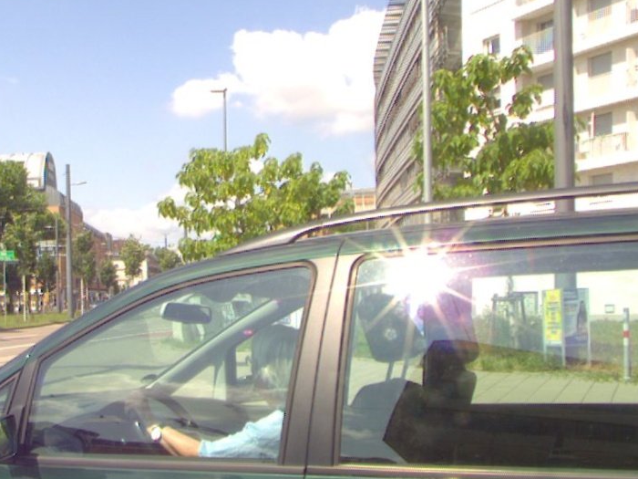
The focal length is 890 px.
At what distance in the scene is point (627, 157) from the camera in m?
45.8

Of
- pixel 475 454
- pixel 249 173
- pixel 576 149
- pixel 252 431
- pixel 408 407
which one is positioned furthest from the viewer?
pixel 249 173

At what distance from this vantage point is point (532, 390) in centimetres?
213

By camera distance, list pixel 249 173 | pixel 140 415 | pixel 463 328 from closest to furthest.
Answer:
1. pixel 140 415
2. pixel 463 328
3. pixel 249 173

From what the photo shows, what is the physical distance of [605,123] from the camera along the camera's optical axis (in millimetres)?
47854

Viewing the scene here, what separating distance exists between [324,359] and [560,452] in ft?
5.46

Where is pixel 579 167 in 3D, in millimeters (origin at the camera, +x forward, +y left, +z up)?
(17375, -4379, 1155)

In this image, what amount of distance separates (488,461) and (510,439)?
14 cm

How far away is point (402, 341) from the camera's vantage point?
2.52 m

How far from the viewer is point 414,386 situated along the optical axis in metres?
2.96

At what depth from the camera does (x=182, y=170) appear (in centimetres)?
2630

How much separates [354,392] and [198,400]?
1868 millimetres

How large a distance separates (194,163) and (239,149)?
214 cm

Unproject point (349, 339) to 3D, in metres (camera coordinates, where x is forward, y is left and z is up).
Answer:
(2.36, -0.07, -0.25)

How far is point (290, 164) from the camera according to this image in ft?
87.2

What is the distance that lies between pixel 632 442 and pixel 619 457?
0.14 m

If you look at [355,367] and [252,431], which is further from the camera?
[252,431]

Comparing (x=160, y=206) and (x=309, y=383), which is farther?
(x=160, y=206)

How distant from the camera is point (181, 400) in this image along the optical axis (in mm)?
4041

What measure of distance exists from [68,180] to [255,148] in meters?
32.5

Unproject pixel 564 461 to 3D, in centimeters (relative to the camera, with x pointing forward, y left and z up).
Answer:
(356, -88, -80)

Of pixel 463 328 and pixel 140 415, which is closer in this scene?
pixel 140 415

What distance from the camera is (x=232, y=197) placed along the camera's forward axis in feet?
85.6
